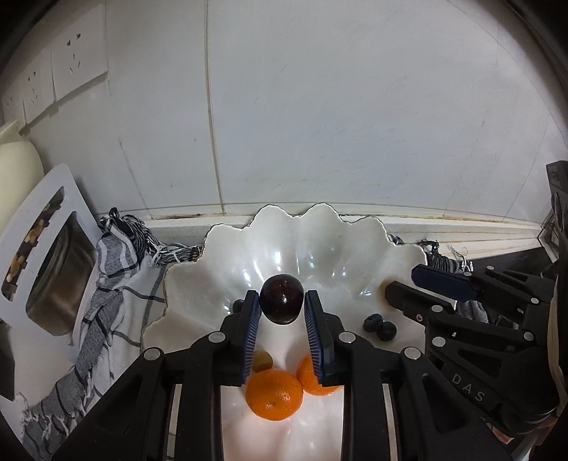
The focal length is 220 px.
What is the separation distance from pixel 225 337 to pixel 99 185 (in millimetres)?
275

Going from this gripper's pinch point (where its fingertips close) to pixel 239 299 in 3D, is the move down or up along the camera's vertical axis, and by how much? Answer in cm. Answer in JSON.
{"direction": "down", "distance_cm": 2.5}

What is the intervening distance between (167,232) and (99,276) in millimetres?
114

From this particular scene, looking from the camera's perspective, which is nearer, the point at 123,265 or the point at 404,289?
the point at 404,289

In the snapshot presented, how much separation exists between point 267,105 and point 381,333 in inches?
9.89

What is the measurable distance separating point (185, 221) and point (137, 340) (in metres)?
0.16

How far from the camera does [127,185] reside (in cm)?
21.6

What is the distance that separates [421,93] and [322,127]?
0.396 ft

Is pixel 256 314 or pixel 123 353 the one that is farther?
pixel 123 353

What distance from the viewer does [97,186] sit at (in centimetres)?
20.6

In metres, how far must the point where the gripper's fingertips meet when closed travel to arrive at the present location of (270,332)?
0.09

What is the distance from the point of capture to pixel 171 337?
149 mm

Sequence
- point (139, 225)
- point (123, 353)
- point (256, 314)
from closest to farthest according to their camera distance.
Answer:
point (256, 314)
point (123, 353)
point (139, 225)

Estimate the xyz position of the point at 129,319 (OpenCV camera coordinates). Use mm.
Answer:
(-174, 90, 193)

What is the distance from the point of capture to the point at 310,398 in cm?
16.0

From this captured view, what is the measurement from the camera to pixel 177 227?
0.25 meters

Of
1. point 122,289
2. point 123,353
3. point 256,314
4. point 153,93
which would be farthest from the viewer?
point 122,289

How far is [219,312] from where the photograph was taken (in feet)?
0.65

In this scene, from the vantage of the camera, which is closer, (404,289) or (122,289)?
(404,289)

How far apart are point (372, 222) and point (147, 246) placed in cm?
28.0

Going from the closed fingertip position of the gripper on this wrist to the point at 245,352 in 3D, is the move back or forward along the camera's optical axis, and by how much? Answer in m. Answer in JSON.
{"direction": "back", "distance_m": 0.056}

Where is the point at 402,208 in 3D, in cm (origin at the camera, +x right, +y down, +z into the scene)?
(17.3, -4.6, 27.7)

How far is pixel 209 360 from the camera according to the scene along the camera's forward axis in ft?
0.21

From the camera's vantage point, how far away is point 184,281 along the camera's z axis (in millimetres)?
179

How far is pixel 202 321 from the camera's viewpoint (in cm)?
18.1

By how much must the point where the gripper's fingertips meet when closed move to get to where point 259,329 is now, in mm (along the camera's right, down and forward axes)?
(-21, 54, 74)

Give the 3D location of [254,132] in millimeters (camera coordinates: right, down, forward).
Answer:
(-26, -105, 192)
